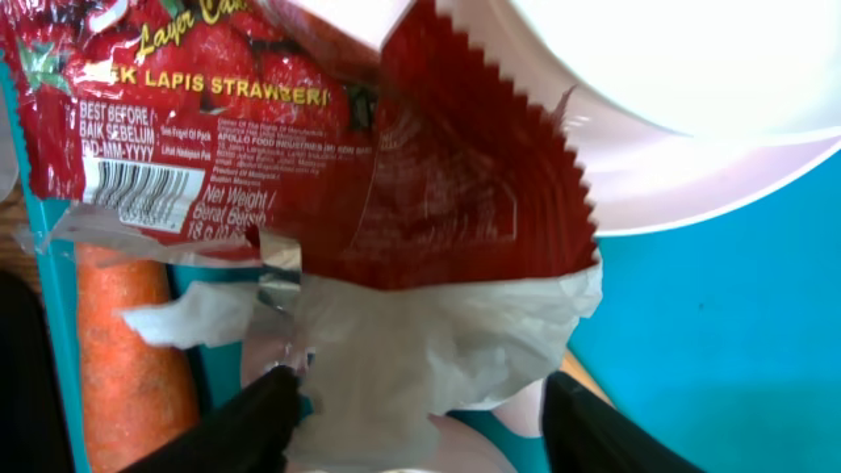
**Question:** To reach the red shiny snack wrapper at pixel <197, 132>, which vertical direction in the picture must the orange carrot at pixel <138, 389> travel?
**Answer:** up

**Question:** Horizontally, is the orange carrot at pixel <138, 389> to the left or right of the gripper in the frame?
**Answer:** left

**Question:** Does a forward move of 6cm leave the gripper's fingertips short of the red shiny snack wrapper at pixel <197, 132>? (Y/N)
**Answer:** N

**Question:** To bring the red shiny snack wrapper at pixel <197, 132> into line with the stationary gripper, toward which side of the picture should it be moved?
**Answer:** right

